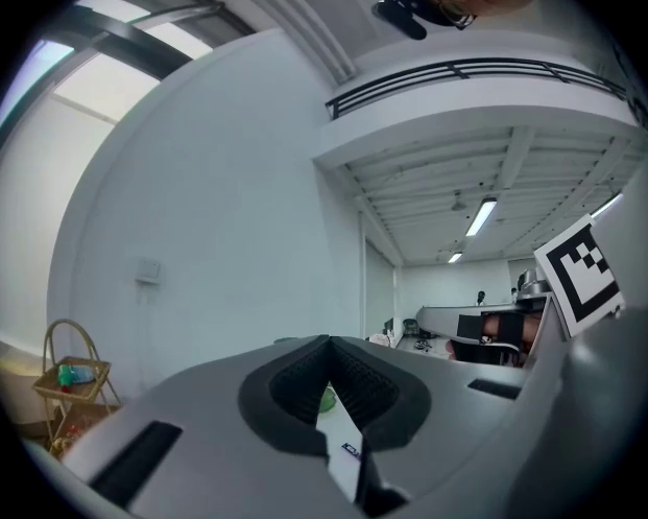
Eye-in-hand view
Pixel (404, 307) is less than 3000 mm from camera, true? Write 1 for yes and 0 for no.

0

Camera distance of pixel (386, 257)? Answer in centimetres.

About 406.8 cm.

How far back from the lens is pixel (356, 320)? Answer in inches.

68.4 in or so.

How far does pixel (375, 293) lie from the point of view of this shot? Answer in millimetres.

3031 mm.

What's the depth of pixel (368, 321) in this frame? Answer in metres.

Somewhere near 2.639 m.

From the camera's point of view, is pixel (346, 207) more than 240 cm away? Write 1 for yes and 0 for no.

0

